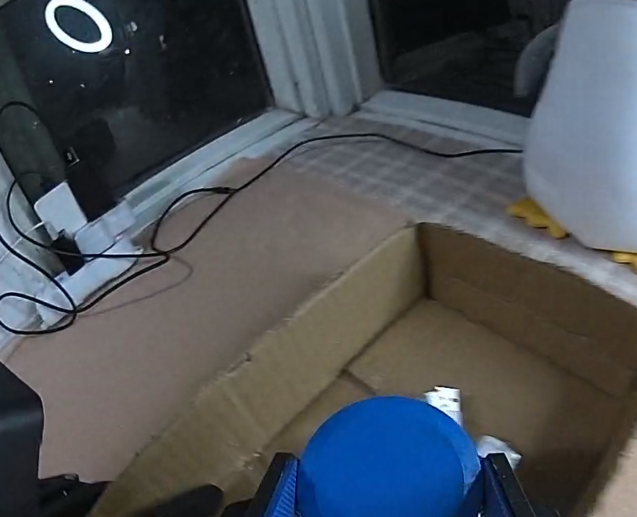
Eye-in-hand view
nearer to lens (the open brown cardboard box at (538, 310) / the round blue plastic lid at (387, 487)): the round blue plastic lid
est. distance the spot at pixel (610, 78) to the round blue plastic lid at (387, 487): 28 cm
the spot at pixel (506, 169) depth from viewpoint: 42 cm
